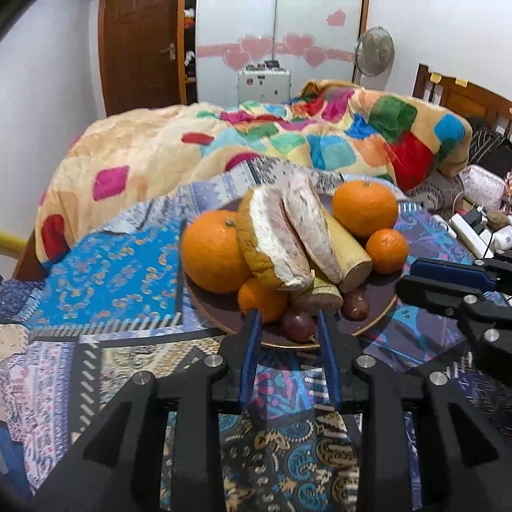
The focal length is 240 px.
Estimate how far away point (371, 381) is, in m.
0.066
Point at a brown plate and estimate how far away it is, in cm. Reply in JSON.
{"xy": [286, 345], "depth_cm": 14.3}
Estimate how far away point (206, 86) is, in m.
1.474
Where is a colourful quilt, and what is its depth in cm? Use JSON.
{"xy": [290, 133], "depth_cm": 55.1}
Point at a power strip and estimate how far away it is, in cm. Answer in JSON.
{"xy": [467, 236], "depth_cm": 53.6}
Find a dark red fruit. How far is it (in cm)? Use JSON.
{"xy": [298, 324], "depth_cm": 15.0}
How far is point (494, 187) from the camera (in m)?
0.640
